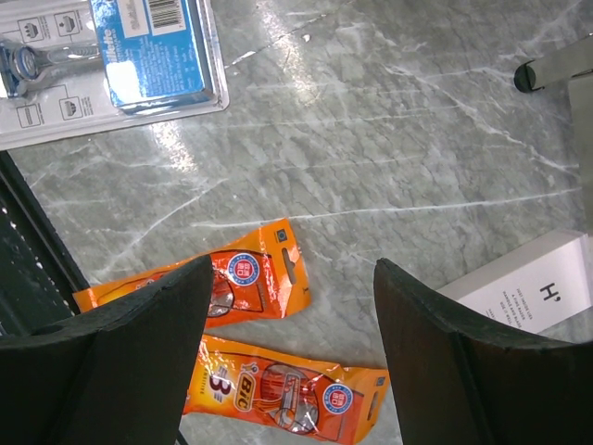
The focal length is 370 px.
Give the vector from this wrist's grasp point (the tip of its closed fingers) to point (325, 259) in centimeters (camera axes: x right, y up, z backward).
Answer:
(2.4, -1.4, -15.8)

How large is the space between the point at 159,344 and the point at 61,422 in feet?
0.11

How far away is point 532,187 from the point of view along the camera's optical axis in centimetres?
30.0

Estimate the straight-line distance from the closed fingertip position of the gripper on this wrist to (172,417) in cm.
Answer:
6.7

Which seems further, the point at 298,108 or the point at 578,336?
the point at 578,336

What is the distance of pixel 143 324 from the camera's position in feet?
0.28

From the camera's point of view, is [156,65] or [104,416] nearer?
[104,416]

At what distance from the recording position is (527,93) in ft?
0.94

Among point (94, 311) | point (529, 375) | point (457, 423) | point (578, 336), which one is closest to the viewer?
point (529, 375)

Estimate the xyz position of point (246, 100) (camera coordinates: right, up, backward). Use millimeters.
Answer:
(-45, 95, -288)

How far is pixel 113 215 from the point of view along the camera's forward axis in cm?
30.0

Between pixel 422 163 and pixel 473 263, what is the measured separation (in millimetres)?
97

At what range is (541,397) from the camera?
4.8 centimetres

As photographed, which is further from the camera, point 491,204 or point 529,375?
point 491,204

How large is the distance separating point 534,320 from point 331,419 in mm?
181

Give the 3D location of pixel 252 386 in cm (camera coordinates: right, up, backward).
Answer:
(-4.2, -13.8, -30.3)

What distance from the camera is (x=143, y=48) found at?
0.26 meters

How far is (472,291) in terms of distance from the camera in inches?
11.00

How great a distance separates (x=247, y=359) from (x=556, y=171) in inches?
11.90

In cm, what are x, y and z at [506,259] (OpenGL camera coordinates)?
(16.8, -3.2, -29.9)

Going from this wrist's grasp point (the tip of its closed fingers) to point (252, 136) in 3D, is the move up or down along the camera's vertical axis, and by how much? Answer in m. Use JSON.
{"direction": "up", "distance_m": 0.085}

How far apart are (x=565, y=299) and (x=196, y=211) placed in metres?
0.30

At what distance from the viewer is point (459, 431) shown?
7.1 centimetres

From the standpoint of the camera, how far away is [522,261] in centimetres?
28.2

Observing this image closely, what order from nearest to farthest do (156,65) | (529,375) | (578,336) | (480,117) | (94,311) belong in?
(529,375), (94,311), (156,65), (480,117), (578,336)

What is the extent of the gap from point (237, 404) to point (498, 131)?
31.1 cm

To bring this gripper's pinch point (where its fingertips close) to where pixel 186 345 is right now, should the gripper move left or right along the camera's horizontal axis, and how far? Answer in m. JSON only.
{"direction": "left", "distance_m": 0.033}
